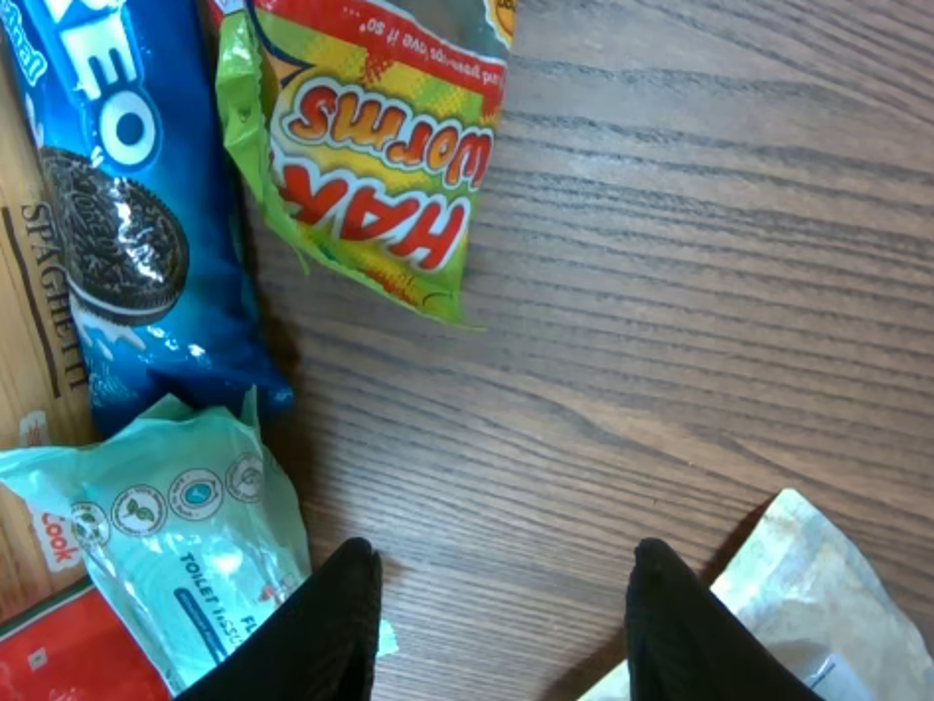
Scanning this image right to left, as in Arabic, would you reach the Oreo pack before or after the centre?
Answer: after
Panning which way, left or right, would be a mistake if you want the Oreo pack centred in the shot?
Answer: right
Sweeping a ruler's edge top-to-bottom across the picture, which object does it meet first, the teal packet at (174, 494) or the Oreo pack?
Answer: the Oreo pack
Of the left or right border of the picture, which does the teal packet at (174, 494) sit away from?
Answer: right
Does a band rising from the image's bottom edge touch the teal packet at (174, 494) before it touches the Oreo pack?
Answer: yes
